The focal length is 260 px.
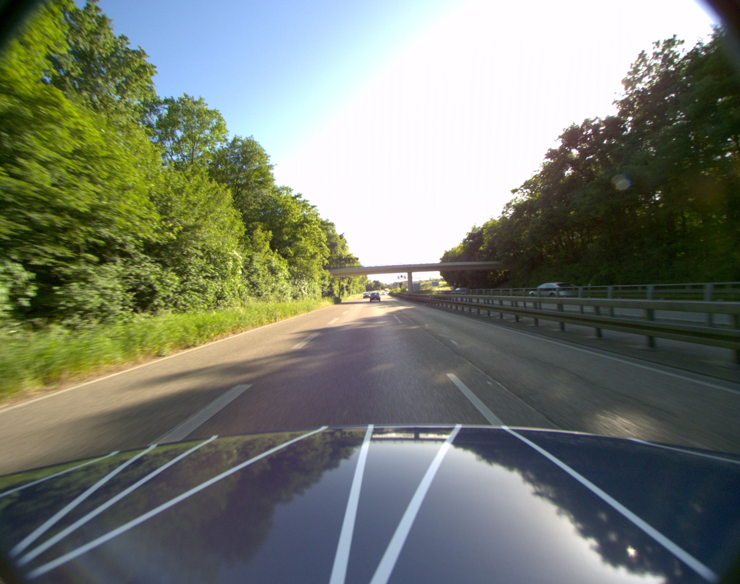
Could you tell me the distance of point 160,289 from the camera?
34.9 feet

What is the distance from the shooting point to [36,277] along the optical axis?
8116 millimetres

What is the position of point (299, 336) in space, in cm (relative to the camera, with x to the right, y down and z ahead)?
(-287, 165, 1029)

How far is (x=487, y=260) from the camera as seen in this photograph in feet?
158

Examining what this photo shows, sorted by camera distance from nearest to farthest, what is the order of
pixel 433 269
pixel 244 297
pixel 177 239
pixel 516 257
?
pixel 177 239 < pixel 244 297 < pixel 516 257 < pixel 433 269

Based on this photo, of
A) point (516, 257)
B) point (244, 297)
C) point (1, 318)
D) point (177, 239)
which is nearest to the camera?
point (1, 318)

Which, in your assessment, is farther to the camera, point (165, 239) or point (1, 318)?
point (165, 239)

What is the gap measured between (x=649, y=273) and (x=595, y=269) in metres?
5.94

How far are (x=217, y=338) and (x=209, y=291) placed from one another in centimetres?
473

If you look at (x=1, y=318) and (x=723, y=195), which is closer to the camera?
(x=1, y=318)

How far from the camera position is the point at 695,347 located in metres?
4.55

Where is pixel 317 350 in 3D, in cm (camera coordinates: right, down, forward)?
(-161, 166, 767)

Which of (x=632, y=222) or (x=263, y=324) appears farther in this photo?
(x=632, y=222)

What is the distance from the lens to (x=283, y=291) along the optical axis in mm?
23325

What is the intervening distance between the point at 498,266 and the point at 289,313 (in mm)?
44555

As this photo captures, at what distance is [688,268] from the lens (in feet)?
64.5

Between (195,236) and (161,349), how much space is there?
7.38 meters

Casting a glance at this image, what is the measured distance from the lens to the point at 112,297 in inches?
348

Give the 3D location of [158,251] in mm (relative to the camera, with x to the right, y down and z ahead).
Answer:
(-9432, -1914, 11510)

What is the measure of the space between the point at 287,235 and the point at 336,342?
2437cm

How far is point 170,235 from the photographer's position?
455 inches

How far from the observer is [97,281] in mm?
8387

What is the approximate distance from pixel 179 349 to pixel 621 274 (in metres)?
33.7
